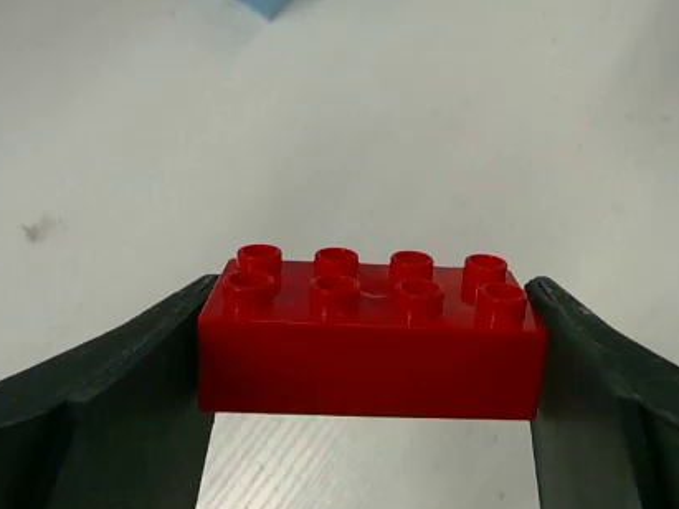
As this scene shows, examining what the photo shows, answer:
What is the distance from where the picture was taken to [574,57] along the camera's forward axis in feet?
1.002

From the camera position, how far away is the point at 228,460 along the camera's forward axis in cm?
26.5

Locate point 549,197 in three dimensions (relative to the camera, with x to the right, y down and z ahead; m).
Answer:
(0.093, -0.025, 0.280)

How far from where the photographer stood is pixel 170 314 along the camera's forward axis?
0.122 metres

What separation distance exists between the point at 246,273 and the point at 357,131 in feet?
0.651

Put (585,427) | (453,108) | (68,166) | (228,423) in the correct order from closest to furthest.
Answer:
(585,427) → (228,423) → (453,108) → (68,166)

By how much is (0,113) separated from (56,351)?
14.8cm

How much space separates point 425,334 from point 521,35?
0.250 m

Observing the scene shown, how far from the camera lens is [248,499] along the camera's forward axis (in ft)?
0.844

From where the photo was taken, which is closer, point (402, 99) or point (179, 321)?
point (179, 321)

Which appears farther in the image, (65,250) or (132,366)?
(65,250)

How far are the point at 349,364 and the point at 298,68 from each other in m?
0.248

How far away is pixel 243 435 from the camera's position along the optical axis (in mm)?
267

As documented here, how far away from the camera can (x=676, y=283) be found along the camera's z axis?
25.4cm

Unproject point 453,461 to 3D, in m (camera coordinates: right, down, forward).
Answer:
(0.044, 0.079, 0.247)

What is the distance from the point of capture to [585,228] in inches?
10.68

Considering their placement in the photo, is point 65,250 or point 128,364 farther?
point 65,250

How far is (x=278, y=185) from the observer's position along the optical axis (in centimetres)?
30.9

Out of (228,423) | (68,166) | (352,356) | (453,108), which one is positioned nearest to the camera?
(352,356)

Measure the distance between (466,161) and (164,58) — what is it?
0.582 ft

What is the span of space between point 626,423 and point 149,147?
0.298 m

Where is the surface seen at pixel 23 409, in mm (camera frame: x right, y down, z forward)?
(-37, 18, 80)

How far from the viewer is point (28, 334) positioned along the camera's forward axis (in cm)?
30.5
